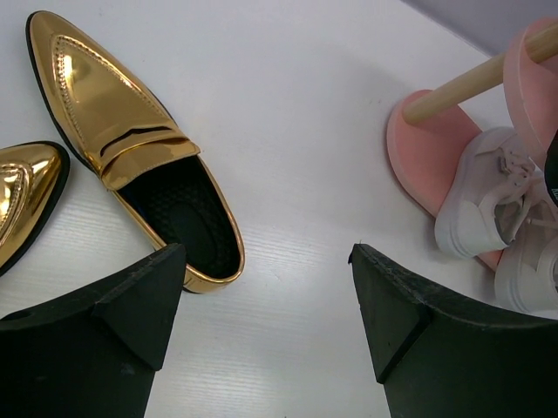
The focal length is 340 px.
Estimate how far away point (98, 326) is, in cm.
8.0
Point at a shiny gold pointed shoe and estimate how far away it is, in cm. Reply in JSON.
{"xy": [111, 121], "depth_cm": 28.4}
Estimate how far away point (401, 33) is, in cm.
53.0
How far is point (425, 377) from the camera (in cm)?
7.8
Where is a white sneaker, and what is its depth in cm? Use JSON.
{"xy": [483, 212], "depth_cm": 42.1}
